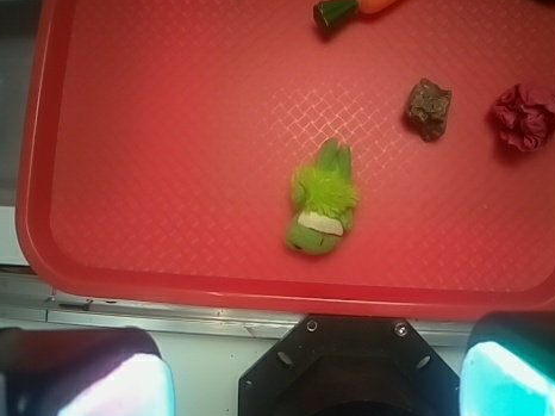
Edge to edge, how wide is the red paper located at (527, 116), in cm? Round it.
It measures about 4 cm.
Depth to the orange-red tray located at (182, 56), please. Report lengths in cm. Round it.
Close to 29 cm.
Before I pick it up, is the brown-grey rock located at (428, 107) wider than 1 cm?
yes
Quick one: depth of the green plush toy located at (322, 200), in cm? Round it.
I'd say 25 cm.
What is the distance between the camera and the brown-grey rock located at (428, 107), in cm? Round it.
The depth is 27 cm.
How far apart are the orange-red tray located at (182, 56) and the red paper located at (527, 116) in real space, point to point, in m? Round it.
Around 0.25 m, point to point.
